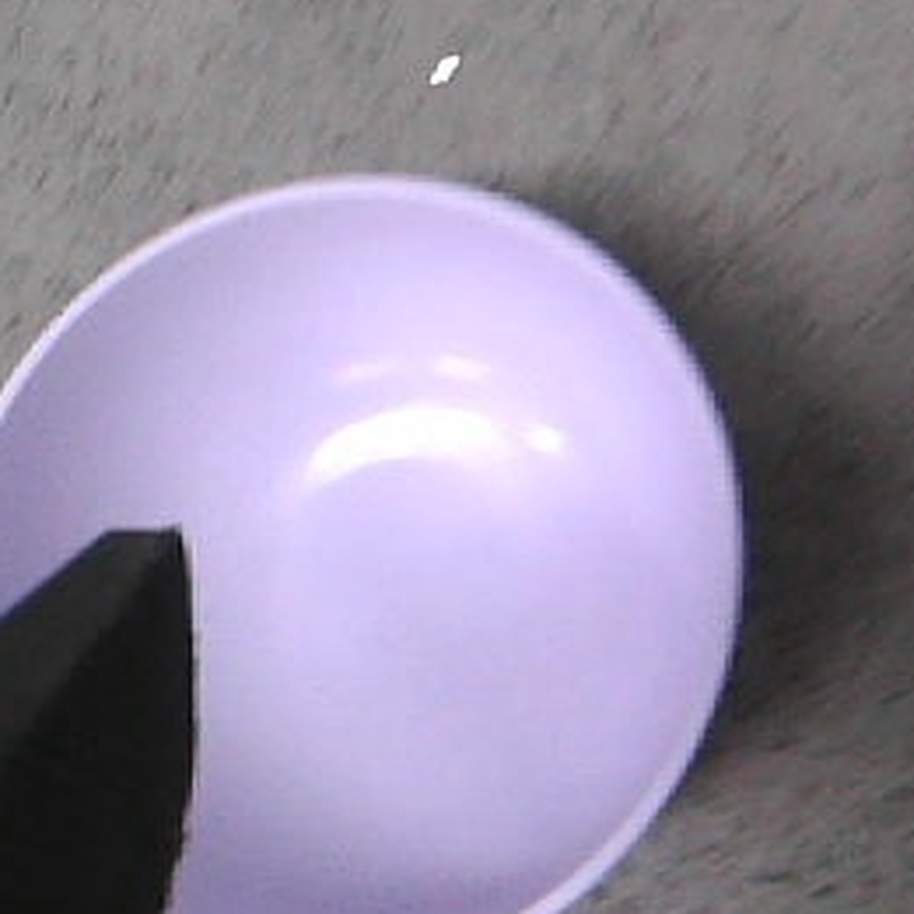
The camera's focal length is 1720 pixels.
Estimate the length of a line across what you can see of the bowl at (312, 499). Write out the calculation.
True size ~ 12.9 cm
Edge pixels: (141, 249), (583, 893)
Apparent size = sqrt((583 - 141)**2 + (893 - 249)**2) = 781 px
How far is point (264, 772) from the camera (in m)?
0.294
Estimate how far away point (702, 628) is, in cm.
28.3
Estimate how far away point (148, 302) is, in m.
0.300
